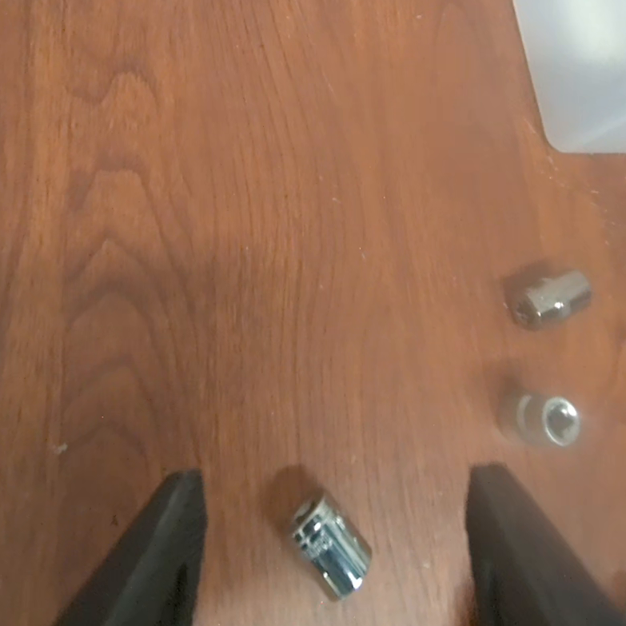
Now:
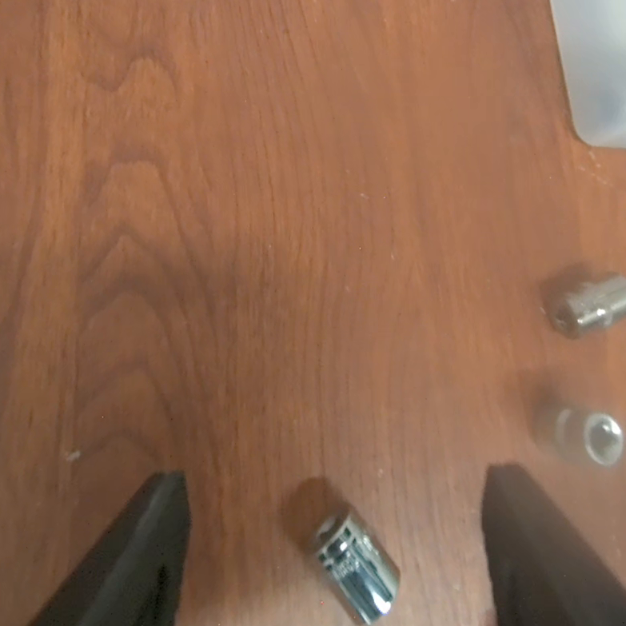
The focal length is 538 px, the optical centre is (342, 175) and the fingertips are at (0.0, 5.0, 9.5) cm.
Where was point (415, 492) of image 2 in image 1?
[386, 476]
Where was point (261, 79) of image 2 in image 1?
[238, 92]
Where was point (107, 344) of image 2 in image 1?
[92, 343]
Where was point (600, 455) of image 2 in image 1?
[558, 436]
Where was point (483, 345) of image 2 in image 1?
[450, 338]
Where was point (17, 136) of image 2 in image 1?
[4, 147]
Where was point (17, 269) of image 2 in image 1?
[5, 272]
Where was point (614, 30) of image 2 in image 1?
[576, 46]
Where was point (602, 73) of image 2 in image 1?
[566, 86]
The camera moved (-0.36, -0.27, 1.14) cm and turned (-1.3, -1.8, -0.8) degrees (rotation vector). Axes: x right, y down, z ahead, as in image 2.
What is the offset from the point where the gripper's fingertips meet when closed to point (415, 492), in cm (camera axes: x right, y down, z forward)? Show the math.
Match in image 1: (386, 476)
Lens distortion: small
With the camera's turn undone = (386, 476) rotated by (1.3, 1.8, 0.8) degrees = (398, 462)
Disparity in y = 462 − 492 = -30 px
Pixels from centre = 462 − 175 = 287 px
Depth = (focal length × move down − pixels from centre × move ahead) ÷ disparity = (538 × (-0.27) − 287 × 1.14) ÷ (-30) = (-145.26 − 327.18) ÷ (-30) = -472.44 ÷ (-30) = 15.7 cm
Right of the camera ≈ 2.1 cm
Down from the camera ≈ 8.6 cm
From the fingertips = (right, down, depth) − fingertips = (2.1, 8.6, 15.7) − (0.0, 5.0, 9.5) = (2.1, 3.6, 6.2) cm
Between the fingers? no
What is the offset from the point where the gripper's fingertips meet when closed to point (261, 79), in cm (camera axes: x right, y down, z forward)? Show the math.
Match in image 1: (238, 92)
Lens distortion: small
With the camera's turn undone = (238, 92) rotated by (1.3, 1.8, 0.8) degrees = (256, 79)
Disparity in x = 256 − 261 = -5 px, too small to triangulate
Estimated depth ≈ 18.4 cm
Right of the camera ≈ -2.7 cm
Down from the camera ≈ -3.1 cm
From the fingertips = (right, down, depth) − fingertips = (-2.7, -3.1, 18.4) − (0.0, 5.0, 9.5) = (-2.7, -8.1, 8.9) cm
Between the fingers? no
